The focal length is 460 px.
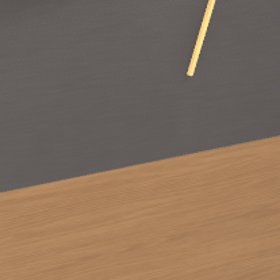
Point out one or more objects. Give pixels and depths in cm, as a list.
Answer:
- hex key (208, 10): 28.3 cm

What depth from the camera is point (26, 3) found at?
0.821ft

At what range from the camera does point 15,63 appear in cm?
26.5

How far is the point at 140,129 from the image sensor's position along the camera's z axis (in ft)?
1.032

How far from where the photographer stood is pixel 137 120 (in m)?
0.311
